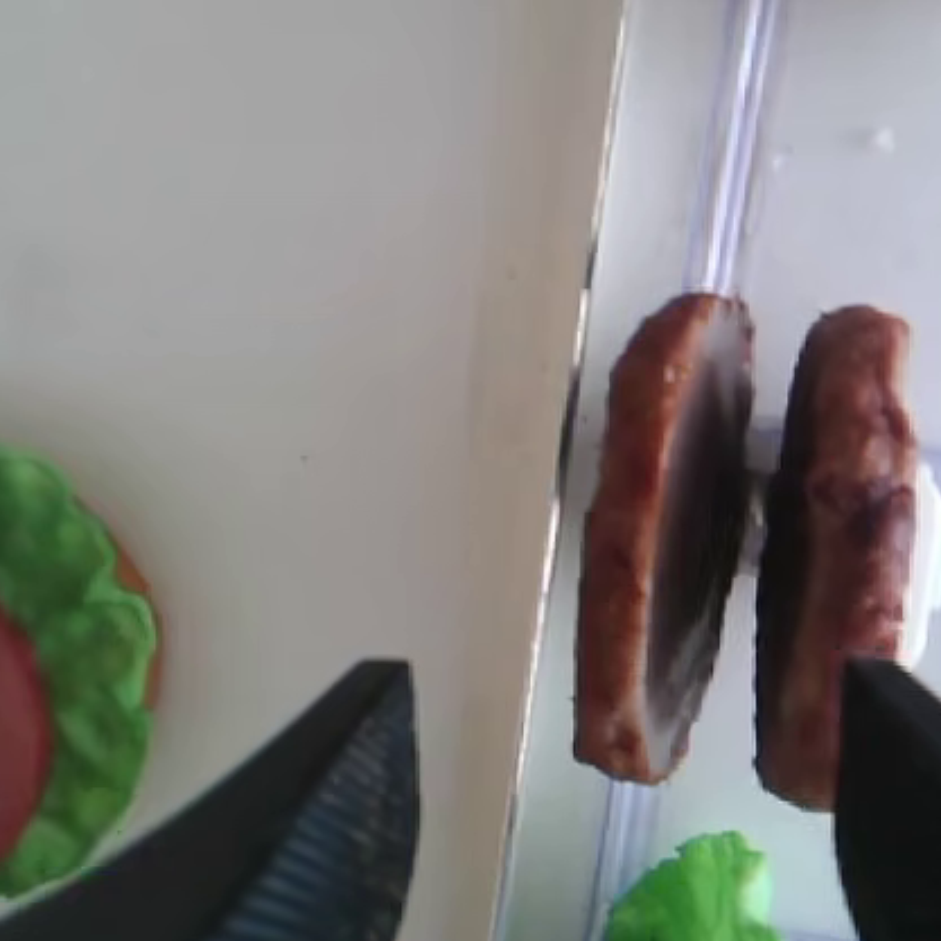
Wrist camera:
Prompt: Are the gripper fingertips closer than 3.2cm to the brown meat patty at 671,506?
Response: No

